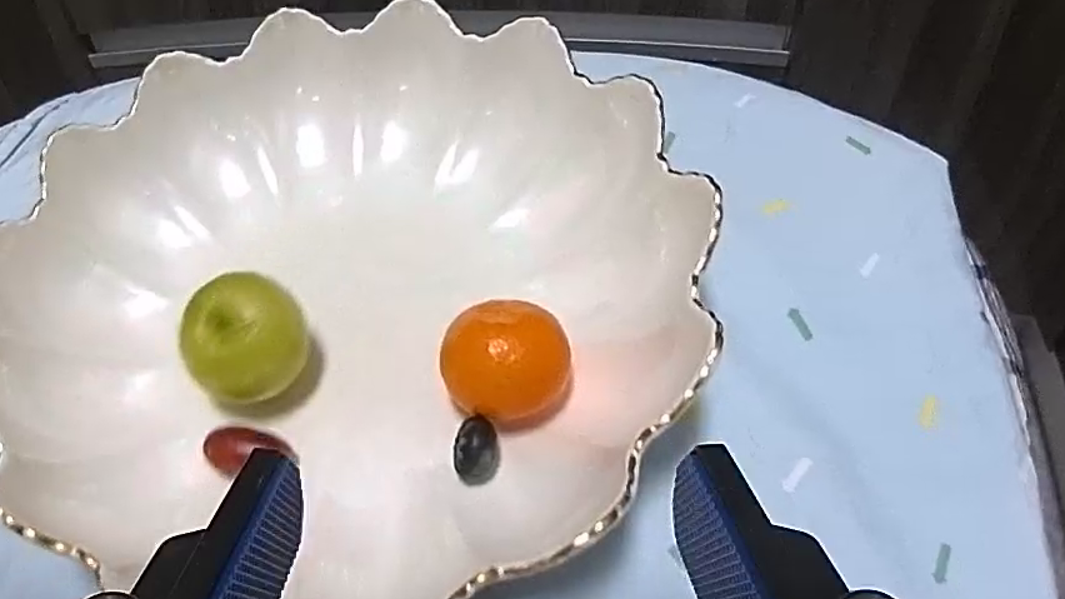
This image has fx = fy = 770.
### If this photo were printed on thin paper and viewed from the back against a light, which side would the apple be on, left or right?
right

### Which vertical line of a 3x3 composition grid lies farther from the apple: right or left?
right

